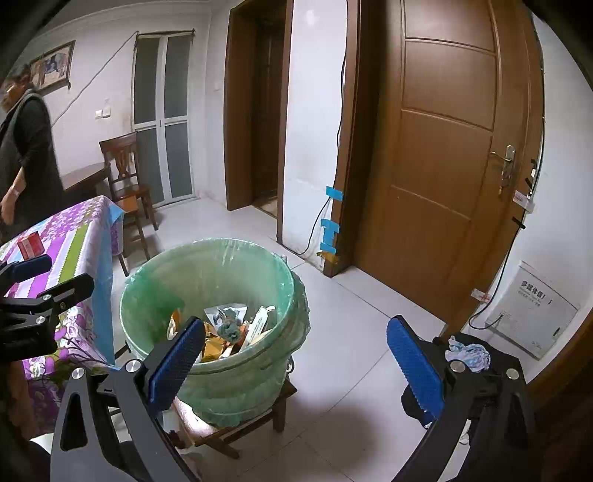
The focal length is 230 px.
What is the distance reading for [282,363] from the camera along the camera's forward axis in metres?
0.244

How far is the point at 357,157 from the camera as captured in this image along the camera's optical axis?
1.060 meters

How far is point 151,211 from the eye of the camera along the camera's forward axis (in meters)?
1.776

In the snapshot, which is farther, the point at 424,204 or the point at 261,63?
the point at 261,63

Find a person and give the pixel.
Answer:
(26, 148)

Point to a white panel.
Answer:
(534, 312)

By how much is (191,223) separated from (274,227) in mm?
790

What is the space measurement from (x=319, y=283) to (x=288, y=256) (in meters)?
0.327

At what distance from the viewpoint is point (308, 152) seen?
1.192 m

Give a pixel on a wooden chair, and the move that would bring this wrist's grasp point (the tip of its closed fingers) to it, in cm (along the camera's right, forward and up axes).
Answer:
[126, 185], offset (-172.4, 164.3, 72.0)

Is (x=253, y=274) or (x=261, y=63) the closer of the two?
(x=253, y=274)

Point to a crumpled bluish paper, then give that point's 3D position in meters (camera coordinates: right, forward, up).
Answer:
[469,352], at (0.748, 0.700, -0.430)

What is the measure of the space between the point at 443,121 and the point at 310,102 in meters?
0.700

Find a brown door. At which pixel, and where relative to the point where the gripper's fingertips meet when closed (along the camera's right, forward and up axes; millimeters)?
(445, 148), offset (700, 690, 526)

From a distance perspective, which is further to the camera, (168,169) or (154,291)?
(168,169)

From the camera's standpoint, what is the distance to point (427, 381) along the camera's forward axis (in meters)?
0.064

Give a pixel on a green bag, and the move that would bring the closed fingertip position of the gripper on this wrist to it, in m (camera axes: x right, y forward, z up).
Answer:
(156, 282), offset (-0.222, 0.180, -0.010)

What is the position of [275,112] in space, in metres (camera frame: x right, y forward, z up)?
(-0.215, 2.064, 1.476)

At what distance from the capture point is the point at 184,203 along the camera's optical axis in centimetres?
233.3

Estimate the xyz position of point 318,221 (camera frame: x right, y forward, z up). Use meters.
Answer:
(0.133, 1.333, 0.184)

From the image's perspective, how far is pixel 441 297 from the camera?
3.532 feet

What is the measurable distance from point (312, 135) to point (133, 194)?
1.697 metres

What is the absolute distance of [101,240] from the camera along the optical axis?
412 millimetres
